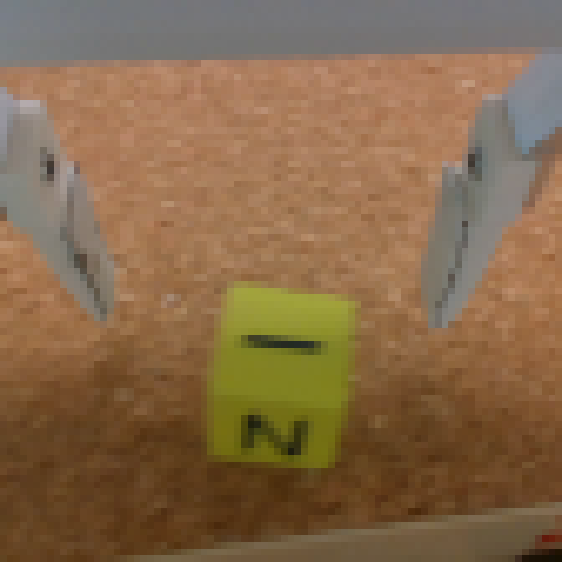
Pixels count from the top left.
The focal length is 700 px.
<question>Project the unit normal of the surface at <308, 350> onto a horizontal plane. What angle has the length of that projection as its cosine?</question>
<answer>87°.</answer>
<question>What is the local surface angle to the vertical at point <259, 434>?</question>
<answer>3°.</answer>
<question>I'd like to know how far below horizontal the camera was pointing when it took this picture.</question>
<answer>51°.</answer>
